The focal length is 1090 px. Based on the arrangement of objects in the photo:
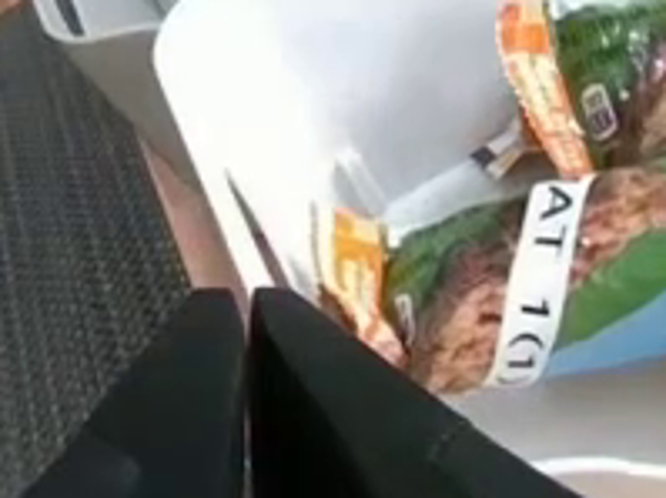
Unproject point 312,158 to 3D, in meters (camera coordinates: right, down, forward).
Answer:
(-0.006, -0.021, 0.254)

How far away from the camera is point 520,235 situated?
198 mm

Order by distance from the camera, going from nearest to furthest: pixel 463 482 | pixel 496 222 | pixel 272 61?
pixel 463 482 → pixel 496 222 → pixel 272 61

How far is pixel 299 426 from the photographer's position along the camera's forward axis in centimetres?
8.1

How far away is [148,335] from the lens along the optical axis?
0.955ft

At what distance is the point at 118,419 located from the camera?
0.075 metres

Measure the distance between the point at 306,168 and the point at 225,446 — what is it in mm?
182

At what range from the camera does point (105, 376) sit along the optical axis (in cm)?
28.7

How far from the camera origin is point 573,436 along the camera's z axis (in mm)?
220

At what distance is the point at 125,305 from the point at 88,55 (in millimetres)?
84

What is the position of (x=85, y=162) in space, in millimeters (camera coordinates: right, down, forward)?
(-83, -29, 353)

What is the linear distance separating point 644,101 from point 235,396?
16.7 cm

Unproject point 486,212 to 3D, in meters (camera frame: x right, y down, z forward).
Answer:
(0.027, -0.007, 0.208)

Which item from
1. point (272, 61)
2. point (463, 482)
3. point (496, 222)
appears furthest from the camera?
point (272, 61)

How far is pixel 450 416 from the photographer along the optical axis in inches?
3.15

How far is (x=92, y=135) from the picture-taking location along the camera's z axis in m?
0.363

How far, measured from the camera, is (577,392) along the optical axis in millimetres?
225

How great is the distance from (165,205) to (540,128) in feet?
0.423

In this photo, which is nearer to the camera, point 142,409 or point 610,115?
point 142,409

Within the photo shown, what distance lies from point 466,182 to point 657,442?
8.3 cm

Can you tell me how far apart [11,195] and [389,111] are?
15.4cm

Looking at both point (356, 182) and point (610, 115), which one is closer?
point (610, 115)
